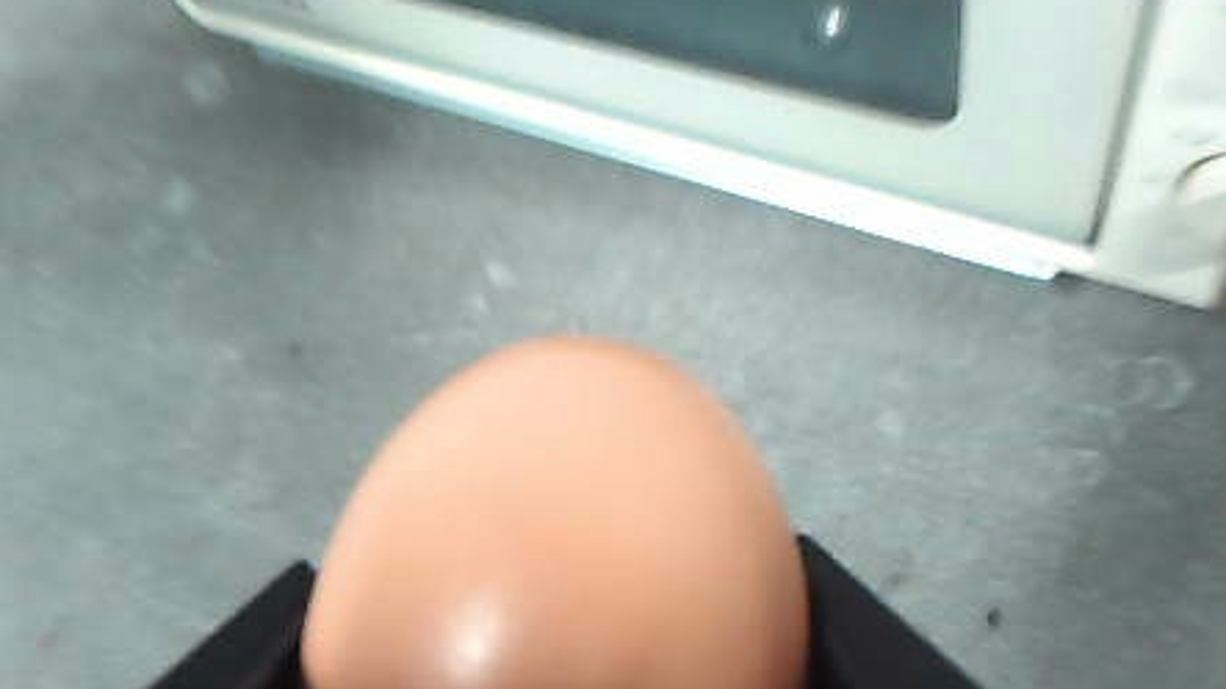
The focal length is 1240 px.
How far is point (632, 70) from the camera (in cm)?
33.0
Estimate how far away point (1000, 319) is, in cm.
33.9
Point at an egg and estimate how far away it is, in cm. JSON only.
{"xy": [557, 626], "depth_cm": 8.6}
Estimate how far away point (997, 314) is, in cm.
34.0
